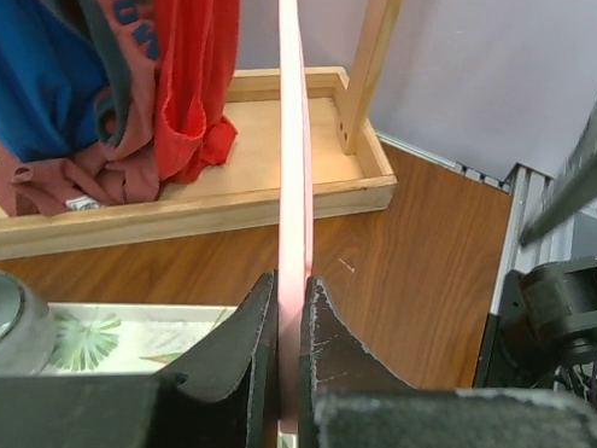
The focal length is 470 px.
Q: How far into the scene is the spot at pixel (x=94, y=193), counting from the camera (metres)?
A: 0.508 m
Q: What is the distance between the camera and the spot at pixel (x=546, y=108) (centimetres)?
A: 61.2 cm
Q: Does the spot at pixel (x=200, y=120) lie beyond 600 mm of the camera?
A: nope
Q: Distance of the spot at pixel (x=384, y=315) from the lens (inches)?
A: 20.9 in
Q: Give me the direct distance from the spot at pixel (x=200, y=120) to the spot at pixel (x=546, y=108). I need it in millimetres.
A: 468 mm
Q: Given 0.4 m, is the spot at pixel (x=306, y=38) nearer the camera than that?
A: nope
